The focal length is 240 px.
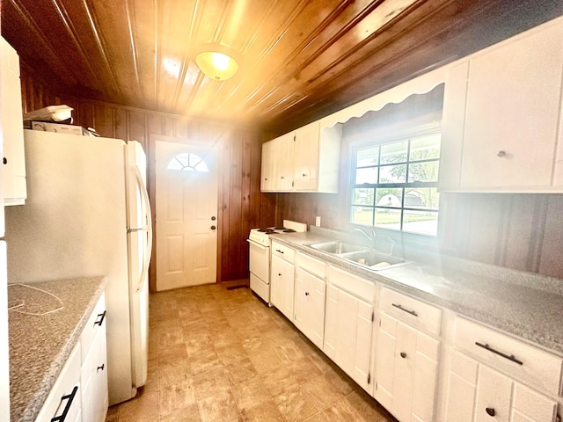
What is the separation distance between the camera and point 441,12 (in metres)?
1.36

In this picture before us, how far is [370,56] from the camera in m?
1.79

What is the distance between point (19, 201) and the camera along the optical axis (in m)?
1.14

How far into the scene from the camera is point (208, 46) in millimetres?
1703

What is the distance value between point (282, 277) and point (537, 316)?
1.97 m

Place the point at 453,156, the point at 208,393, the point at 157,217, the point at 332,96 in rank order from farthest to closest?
1. the point at 157,217
2. the point at 332,96
3. the point at 208,393
4. the point at 453,156

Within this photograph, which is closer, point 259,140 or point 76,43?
point 76,43

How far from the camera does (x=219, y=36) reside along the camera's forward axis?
5.32 ft

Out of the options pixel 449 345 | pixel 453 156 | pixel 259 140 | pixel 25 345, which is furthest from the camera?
pixel 259 140

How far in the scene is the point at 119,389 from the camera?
5.27 ft

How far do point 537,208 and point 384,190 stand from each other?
1.08m

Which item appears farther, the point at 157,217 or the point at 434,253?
the point at 157,217

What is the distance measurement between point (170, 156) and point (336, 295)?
2.73 meters

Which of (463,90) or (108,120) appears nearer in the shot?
(463,90)

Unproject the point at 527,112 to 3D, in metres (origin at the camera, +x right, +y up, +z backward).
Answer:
(1.17, 0.47, -1.16)

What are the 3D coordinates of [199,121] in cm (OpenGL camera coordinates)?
(-114, 124, -338)

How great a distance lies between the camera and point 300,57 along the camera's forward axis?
184cm

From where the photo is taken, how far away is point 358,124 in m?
2.47

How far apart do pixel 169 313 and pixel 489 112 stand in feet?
10.7

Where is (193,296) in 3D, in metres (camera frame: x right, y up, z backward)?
(-1.15, -1.13, -3.19)

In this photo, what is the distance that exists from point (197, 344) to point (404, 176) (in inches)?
94.7

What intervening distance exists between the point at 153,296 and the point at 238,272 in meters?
1.21

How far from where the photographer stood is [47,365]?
2.56 feet
